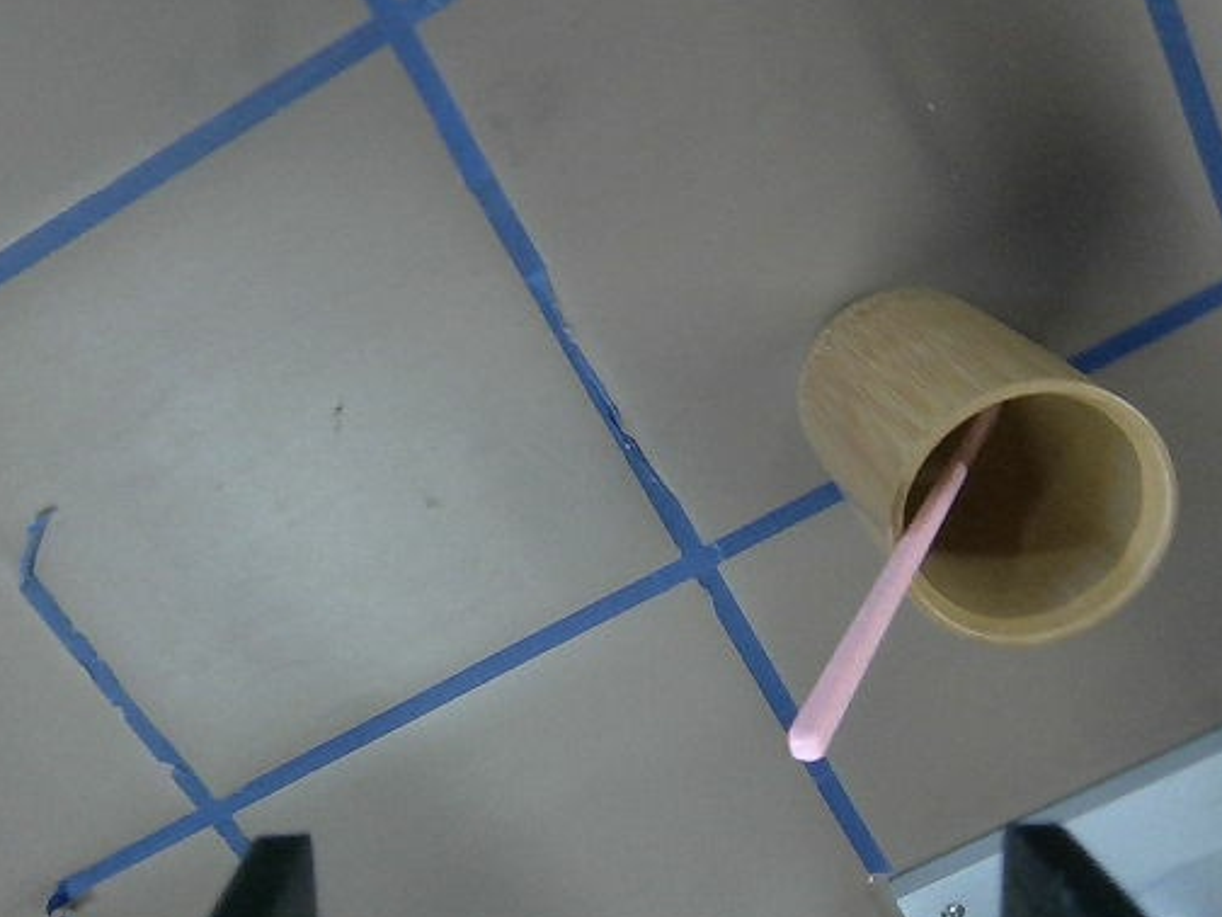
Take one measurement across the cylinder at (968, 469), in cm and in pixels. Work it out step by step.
Actual size ≈ 14.0 cm
Endpoints: (808, 362), (1141, 584)
Size in pixels = sqrt((1141 - 808)^2 + (584 - 362)^2) = 400 px
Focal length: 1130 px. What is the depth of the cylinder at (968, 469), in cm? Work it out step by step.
Depth = focal length * actual size / size in pixels = 1130 * 14.0 / 400 = 39.5 cm
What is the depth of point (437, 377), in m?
0.43
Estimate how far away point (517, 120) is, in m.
0.40
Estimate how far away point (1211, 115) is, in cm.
40.5
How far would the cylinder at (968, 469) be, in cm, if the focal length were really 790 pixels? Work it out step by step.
Depth = focal length * actual size / size in pixels = 790 * 14.0 / 400 = 27.6 cm
